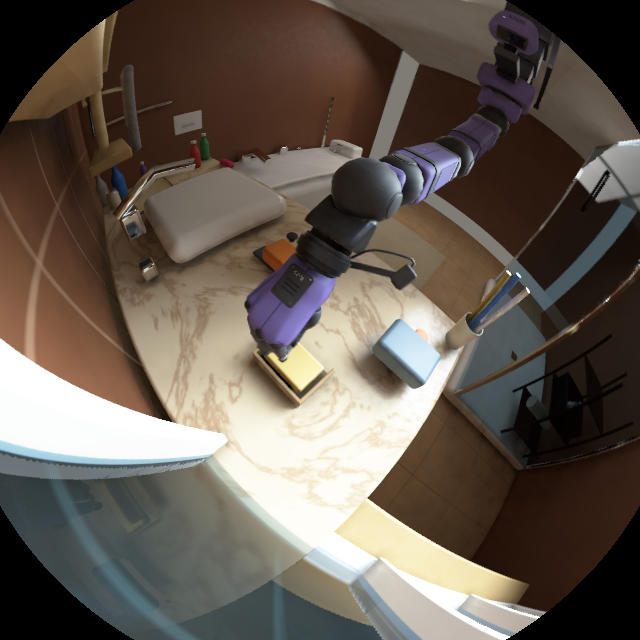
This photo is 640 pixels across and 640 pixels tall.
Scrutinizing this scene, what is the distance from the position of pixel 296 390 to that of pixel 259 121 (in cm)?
243.4

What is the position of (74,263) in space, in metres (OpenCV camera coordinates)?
(-0.595, -0.137, 0.289)

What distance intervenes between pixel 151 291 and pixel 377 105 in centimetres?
386.6

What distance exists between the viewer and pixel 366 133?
2615mm

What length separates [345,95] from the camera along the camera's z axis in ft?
5.855

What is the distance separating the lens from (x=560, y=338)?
586mm

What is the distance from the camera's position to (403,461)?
1.151 meters

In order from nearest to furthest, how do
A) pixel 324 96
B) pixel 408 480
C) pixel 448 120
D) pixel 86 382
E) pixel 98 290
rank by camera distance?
pixel 86 382 → pixel 98 290 → pixel 408 480 → pixel 324 96 → pixel 448 120

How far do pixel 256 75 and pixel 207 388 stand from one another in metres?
2.431

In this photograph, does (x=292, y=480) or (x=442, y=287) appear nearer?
(x=292, y=480)

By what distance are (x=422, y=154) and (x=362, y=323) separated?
401 millimetres

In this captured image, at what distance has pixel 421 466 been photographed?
1.139 m

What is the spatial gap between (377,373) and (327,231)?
0.367 m

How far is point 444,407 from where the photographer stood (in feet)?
4.536

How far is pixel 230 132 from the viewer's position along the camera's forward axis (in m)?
1.434

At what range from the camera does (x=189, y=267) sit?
21.67 inches

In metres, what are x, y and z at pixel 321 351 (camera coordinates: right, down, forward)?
(0.003, 0.070, 0.490)

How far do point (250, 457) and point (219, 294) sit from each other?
385 millimetres

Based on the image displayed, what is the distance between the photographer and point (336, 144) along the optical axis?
2.154 m

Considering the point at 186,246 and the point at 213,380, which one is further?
the point at 186,246

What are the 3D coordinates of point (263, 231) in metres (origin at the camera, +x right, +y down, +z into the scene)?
(-0.184, -0.288, 0.672)

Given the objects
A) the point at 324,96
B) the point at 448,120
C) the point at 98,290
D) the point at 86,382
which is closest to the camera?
the point at 86,382

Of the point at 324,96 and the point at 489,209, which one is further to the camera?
the point at 489,209
